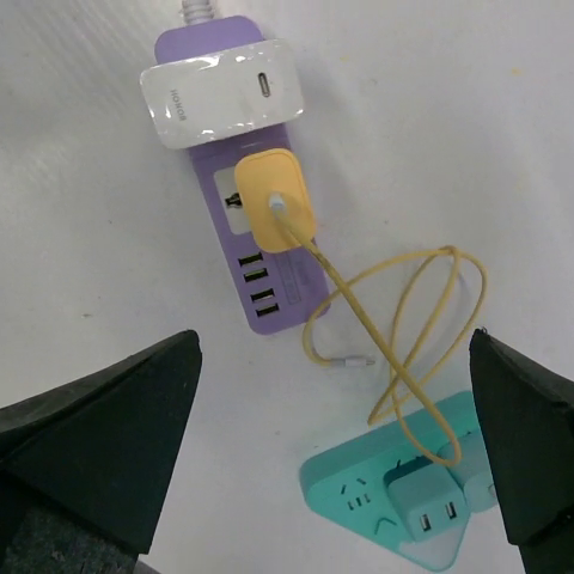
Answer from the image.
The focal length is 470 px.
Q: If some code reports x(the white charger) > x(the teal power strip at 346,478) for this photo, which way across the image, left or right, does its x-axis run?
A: left
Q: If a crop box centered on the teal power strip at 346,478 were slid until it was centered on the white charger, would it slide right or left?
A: left
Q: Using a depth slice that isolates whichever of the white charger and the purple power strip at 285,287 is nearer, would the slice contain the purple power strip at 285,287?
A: no
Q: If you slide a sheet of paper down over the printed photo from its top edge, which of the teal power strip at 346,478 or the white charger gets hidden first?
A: the white charger
